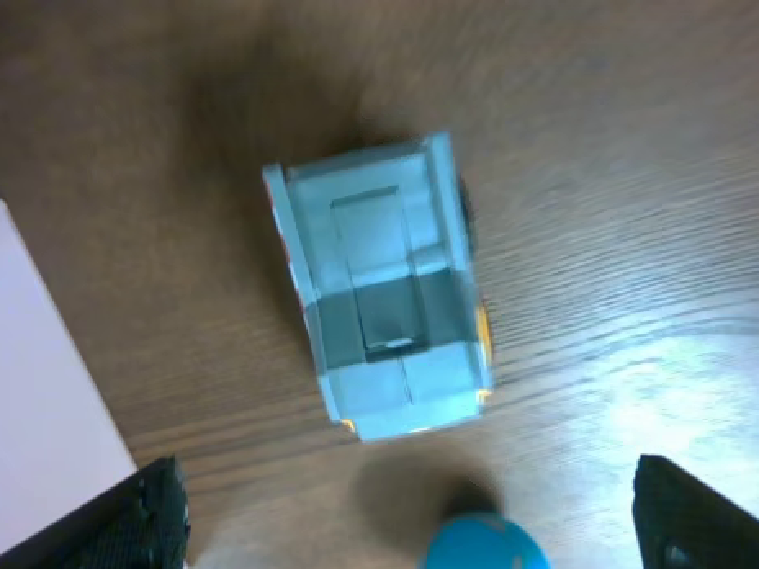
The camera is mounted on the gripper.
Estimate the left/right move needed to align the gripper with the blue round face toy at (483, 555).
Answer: 0.034 meters to the right
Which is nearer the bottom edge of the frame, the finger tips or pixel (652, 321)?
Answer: the finger tips
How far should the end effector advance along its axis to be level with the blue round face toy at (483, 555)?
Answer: 0.075 meters
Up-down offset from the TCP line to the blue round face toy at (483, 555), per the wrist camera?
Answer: 0.110 meters down
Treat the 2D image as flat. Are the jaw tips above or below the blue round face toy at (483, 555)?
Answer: above
